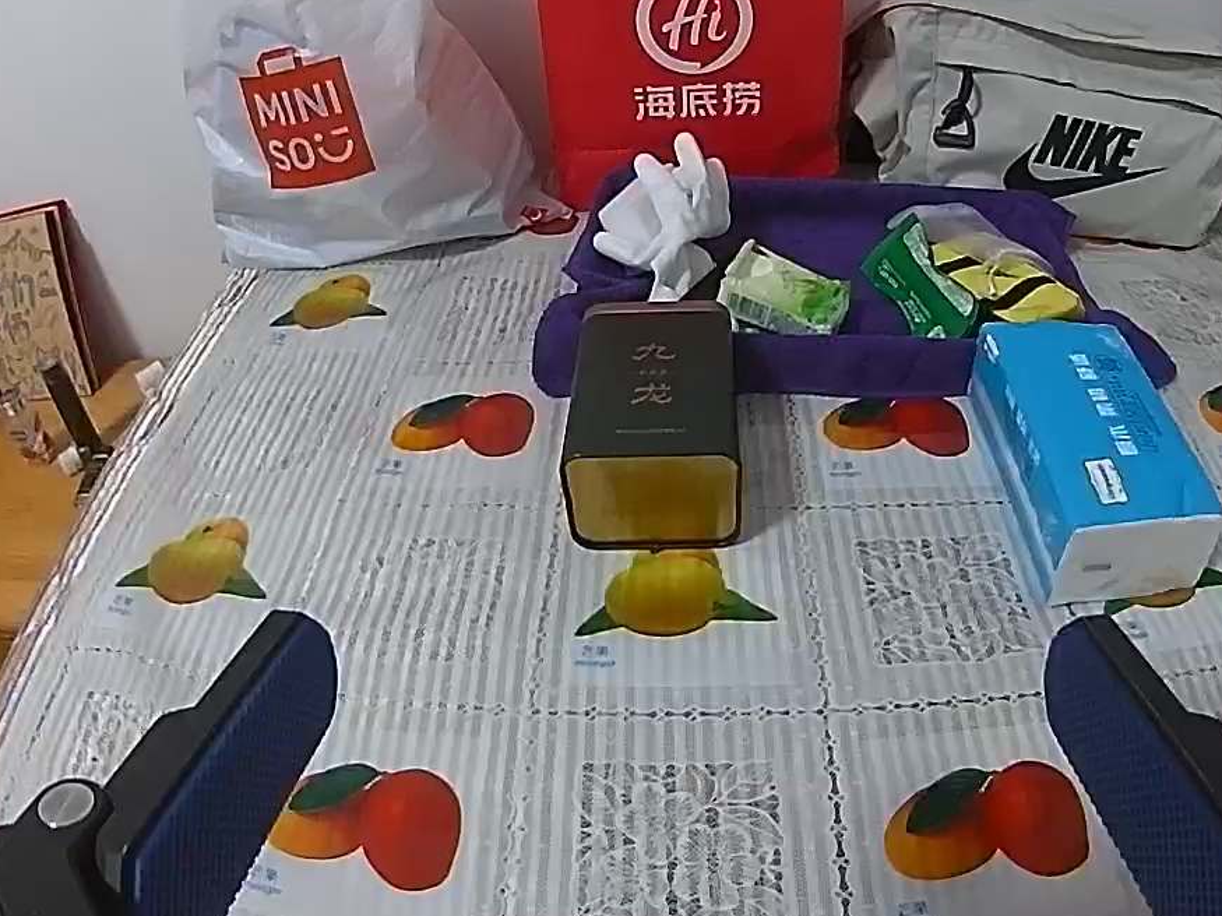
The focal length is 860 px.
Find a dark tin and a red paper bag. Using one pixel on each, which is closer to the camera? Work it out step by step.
Dark tin: at (654, 420), depth ≈ 38.3 cm
Red paper bag: at (686, 23), depth ≈ 58.8 cm
Depths: 38.3 < 58.8
Answer: dark tin
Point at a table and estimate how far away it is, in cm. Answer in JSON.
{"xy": [483, 665], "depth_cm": 34.8}
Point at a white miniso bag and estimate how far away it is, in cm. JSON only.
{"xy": [323, 64], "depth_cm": 49.2}
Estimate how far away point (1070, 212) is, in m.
0.61
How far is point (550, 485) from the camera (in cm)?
44.0
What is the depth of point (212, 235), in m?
0.77
